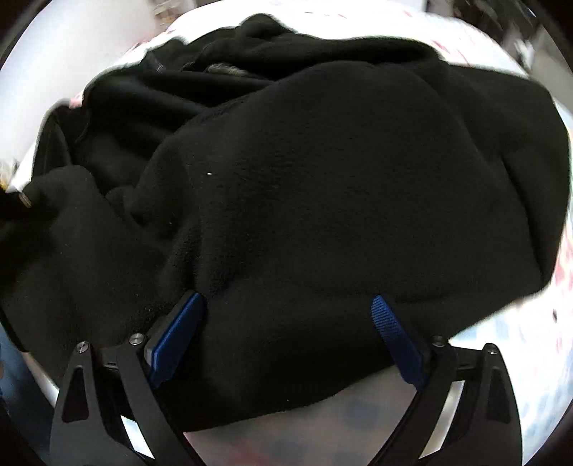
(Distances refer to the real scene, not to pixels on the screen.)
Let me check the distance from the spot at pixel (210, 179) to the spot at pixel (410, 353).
115 mm
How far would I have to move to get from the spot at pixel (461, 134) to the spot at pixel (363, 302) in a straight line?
126 mm
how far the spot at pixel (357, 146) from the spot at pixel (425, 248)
63 mm
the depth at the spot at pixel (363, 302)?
97 mm
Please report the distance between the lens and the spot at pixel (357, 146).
98 mm
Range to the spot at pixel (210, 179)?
98 mm
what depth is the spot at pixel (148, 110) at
114 mm
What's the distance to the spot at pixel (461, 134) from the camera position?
100 mm
